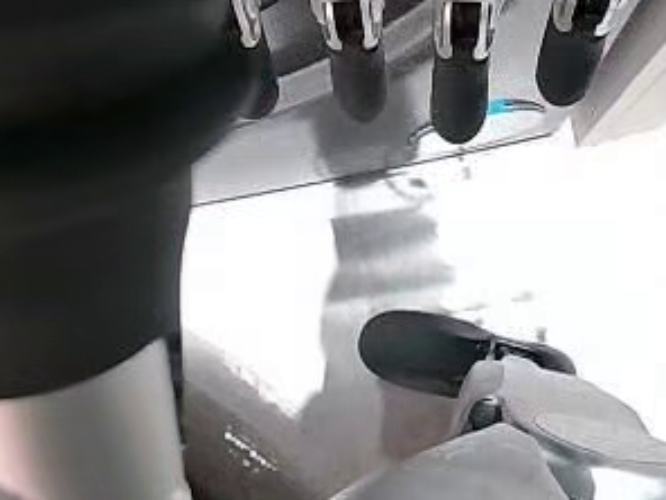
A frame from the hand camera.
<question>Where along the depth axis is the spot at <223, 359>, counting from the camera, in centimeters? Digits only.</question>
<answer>68</answer>
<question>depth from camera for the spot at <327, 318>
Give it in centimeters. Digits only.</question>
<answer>67</answer>
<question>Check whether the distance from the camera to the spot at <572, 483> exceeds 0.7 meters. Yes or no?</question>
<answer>no</answer>
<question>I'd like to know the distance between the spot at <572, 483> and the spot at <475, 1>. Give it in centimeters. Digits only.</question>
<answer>21</answer>
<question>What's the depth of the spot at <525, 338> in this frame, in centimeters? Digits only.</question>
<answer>64</answer>
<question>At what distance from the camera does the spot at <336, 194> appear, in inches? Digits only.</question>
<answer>27</answer>
